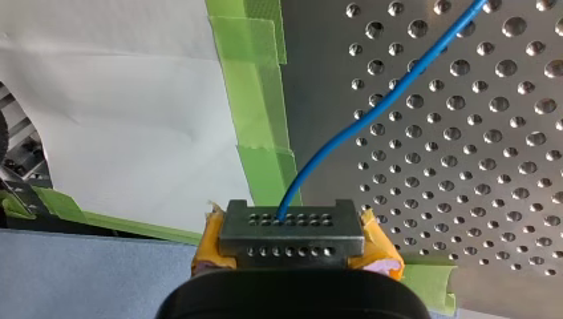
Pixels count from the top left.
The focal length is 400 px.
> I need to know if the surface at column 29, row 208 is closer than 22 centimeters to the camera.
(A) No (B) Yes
A
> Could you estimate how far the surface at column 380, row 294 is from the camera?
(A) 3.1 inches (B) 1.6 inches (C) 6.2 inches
A
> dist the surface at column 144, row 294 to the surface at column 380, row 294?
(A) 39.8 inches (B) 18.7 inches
B
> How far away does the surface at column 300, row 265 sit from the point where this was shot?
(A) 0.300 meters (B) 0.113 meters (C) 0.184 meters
B
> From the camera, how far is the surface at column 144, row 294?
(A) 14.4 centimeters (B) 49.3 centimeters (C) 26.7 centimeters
B
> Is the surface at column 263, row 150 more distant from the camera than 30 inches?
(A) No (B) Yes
A
